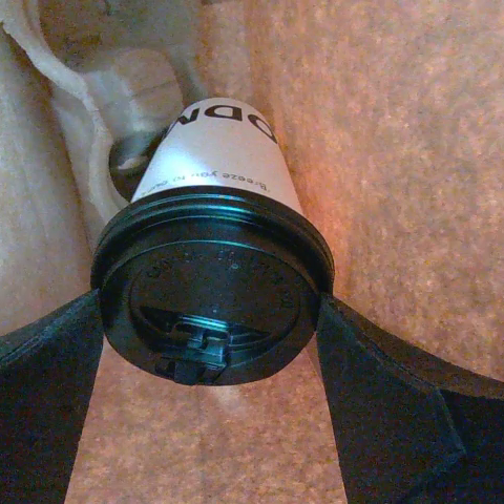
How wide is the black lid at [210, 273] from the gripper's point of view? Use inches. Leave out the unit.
3.2
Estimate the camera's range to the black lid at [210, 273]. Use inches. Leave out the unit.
5.0
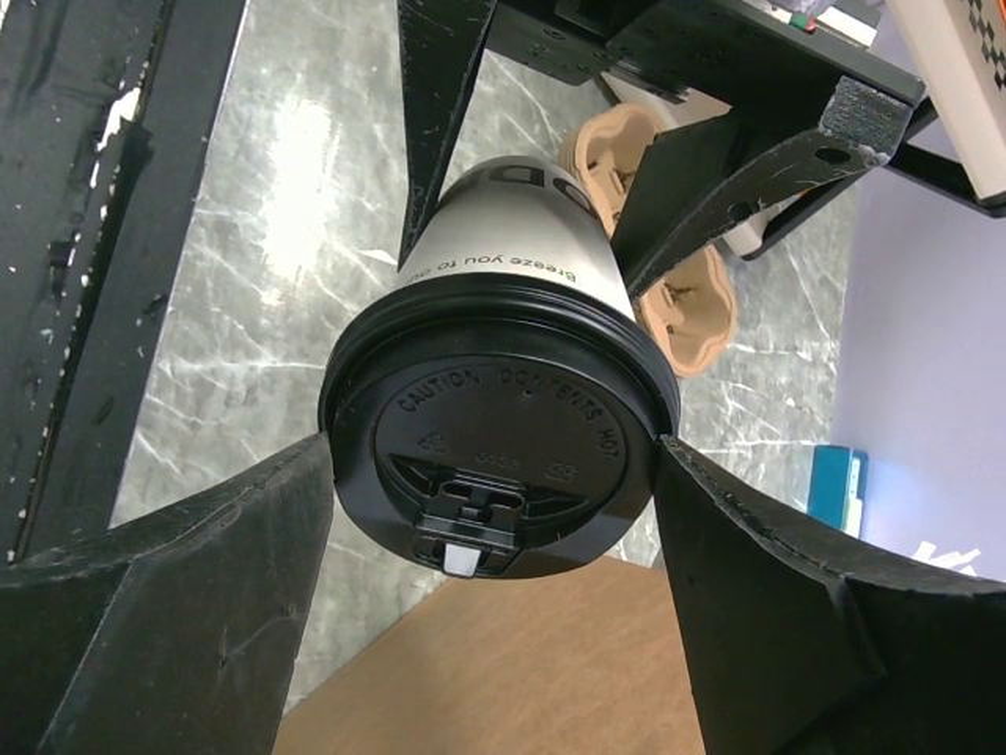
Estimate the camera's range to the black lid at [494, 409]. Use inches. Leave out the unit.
5.2
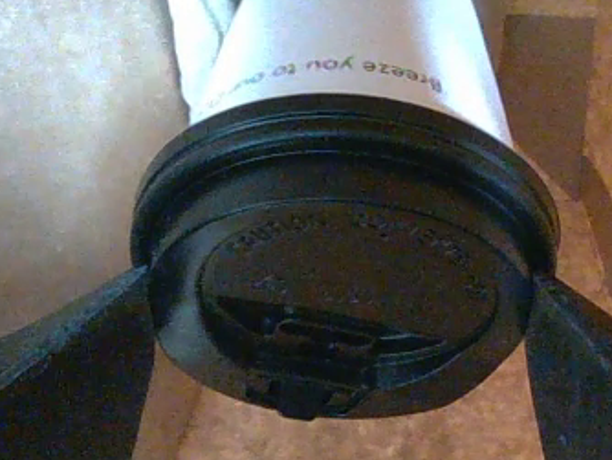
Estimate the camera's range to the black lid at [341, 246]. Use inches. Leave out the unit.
4.9
